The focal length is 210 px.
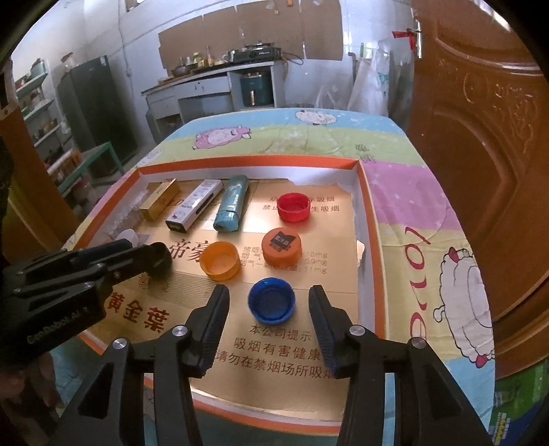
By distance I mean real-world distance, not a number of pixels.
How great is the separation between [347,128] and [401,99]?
119.3 centimetres

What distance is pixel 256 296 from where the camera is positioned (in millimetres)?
135

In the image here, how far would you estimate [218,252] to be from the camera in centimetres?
16.1

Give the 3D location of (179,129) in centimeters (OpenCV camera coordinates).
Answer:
(-24.0, -27.4, 46.8)

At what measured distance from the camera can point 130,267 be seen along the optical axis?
11.8 centimetres

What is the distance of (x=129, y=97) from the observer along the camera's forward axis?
1.793m

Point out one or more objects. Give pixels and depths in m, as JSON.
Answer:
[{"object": "blue cap", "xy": [271, 300], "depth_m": 0.136}]

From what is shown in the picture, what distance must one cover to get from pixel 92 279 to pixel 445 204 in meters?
0.337

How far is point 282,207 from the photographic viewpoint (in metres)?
0.195

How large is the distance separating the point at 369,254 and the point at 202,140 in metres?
0.366

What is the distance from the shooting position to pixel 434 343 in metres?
0.104

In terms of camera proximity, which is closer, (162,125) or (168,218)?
(168,218)

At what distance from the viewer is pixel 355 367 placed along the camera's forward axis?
6.1 cm

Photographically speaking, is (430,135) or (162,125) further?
(162,125)

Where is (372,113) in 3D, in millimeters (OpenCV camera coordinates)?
(610, -728, 1014)

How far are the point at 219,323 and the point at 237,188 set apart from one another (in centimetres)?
15.0

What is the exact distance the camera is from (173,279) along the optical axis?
16.2 centimetres

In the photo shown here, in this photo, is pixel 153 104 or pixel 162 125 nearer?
pixel 153 104
